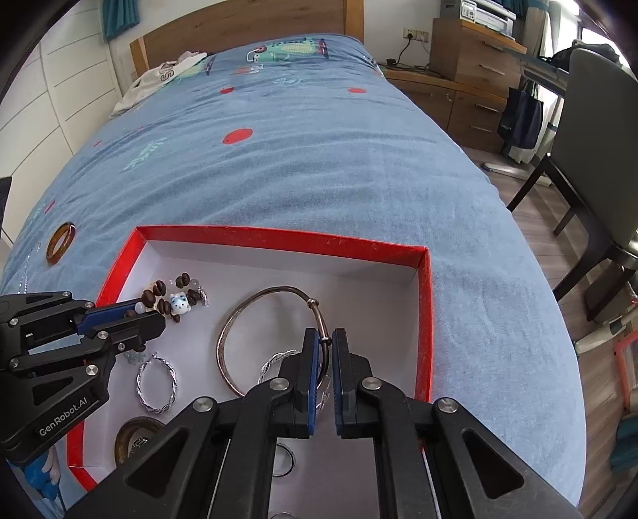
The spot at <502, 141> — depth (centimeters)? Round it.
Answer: 114 cm
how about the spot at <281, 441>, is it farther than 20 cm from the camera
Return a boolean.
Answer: False
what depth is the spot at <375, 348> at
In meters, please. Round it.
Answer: 0.13 m
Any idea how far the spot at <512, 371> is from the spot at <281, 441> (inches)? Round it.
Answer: 6 in
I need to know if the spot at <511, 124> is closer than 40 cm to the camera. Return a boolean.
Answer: False
